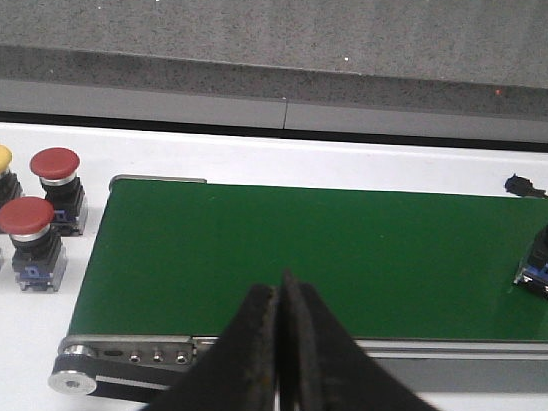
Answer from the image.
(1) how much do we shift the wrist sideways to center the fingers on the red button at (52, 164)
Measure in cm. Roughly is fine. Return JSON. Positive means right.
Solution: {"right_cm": -18}
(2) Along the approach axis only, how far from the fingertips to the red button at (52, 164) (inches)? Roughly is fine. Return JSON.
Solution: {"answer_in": 12}
